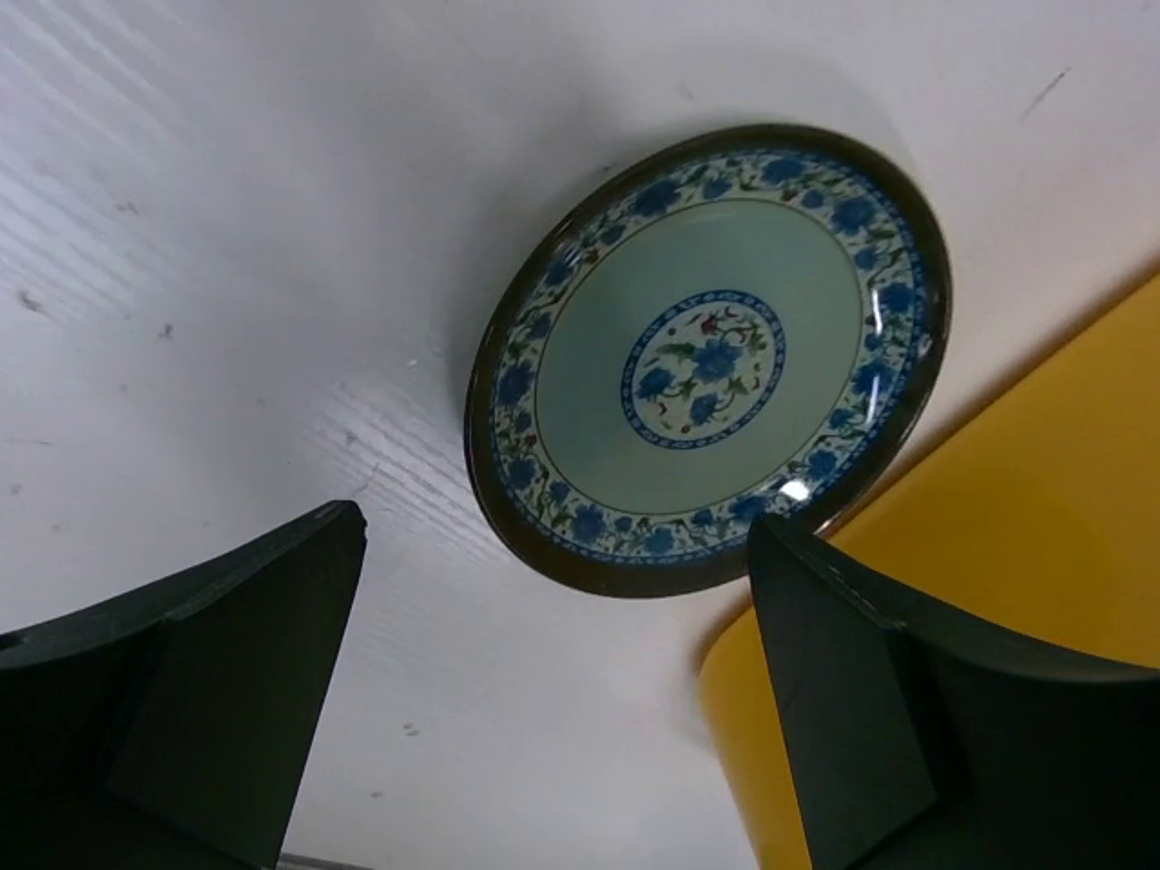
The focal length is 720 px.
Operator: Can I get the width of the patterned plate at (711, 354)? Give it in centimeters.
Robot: 14.6 cm
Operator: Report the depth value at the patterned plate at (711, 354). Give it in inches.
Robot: Maybe 8.3 in.
